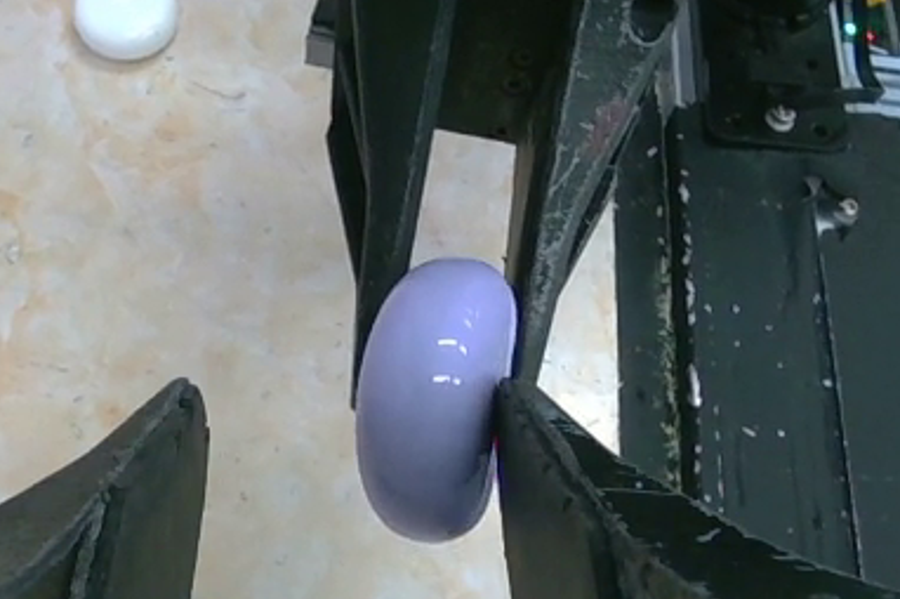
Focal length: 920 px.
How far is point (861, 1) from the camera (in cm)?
48.0
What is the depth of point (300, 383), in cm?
38.1
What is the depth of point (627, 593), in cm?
7.7
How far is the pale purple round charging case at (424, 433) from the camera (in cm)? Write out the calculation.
Real size ≈ 4.7 cm
Edge pixels: (409, 536), (451, 261)
Apparent size = √((451 - 409)² + (536 - 261)²) = 278 px
Distance = focal length · real size / apparent size = 920 · 4.7 / 278 = 15.6 cm
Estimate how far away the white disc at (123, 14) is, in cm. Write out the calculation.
Real size ≈ 4.8 cm
Edge pixels: (74, 14), (177, 14)
Apparent size = 177 - 74 = 103 px
Distance = focal length · real size / apparent size = 920 · 4.8 / 103 = 42.9 cm
